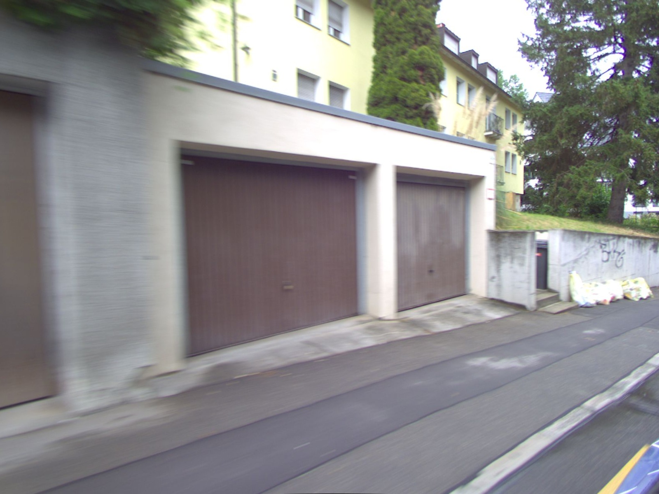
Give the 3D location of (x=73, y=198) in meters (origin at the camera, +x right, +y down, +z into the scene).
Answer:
(-1.91, -0.35, 3.09)

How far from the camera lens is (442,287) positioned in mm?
7648

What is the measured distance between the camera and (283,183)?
521cm

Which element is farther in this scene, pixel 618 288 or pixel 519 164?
pixel 519 164

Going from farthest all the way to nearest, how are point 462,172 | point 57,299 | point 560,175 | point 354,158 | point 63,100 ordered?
point 560,175 → point 462,172 → point 354,158 → point 57,299 → point 63,100

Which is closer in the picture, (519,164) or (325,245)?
(325,245)

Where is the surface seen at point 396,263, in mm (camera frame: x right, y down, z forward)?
(1105, 261, 6764)

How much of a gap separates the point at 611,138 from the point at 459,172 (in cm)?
1717

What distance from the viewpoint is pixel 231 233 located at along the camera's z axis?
477 cm

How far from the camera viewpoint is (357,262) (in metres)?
6.16

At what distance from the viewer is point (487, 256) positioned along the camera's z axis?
8.18 meters

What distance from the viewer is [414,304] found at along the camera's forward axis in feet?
23.2

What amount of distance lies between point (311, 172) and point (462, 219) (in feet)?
12.9

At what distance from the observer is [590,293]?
8.72 meters

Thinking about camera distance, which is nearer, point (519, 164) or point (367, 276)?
point (367, 276)

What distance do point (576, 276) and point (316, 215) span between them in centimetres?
658

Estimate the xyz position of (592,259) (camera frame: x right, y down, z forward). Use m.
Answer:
(6.22, 0.28, 9.58)

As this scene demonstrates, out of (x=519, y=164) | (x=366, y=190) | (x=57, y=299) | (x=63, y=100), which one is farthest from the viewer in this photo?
(x=519, y=164)

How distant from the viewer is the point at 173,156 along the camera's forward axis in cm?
404

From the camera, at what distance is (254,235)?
4960mm

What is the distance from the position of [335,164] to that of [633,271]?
10.2m

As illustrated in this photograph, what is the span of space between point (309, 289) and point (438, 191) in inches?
134

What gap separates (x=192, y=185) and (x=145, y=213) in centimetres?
72
